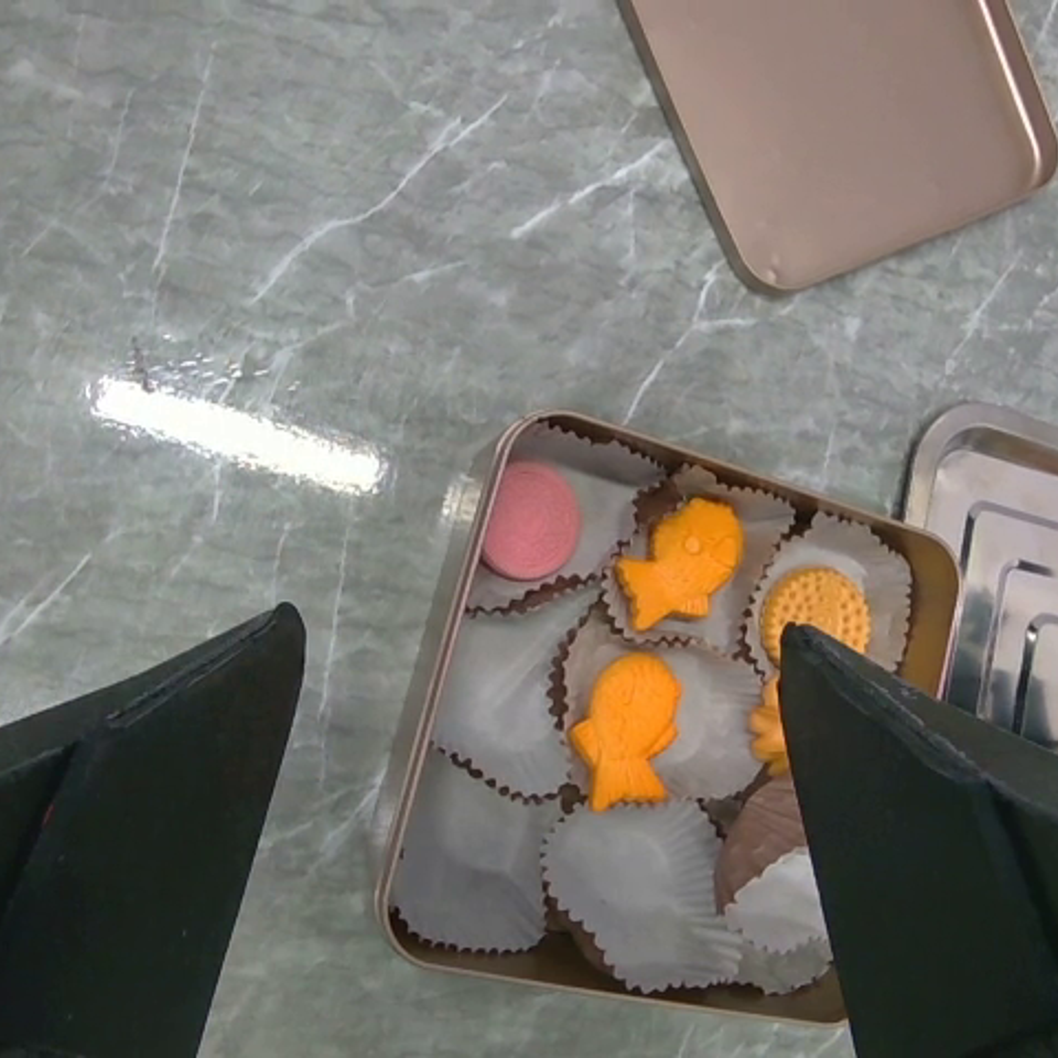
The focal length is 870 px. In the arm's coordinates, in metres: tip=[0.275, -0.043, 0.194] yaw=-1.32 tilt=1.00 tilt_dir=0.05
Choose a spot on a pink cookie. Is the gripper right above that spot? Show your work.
Pink cookie: pixel (525, 519)
Spot straight below the gripper: (410, 622)
Gap right in the image ~ 0.039 m
Gap up in the image ~ 0.040 m
Image right, in the arm's axes = (cos(yaw), sin(yaw)) = (cos(-1.32), sin(-1.32)) = (0.248, -0.969)
Image up, in the arm's axes = (-sin(yaw), cos(yaw)) = (0.969, 0.248)
Move = gap right * image right + gap up * image up = 0.039 * (0.248, -0.969) + 0.040 * (0.969, 0.248) = (0.048, -0.028) m
New position = tip + move = (0.275, -0.043) + (0.048, -0.028) = (0.323, -0.071) m
Distance to move = sqrt(0.048**2 + (-0.028)**2) = 0.056 m
Lined up (within 0.02 m)? 0.056 >= 0.02, so no
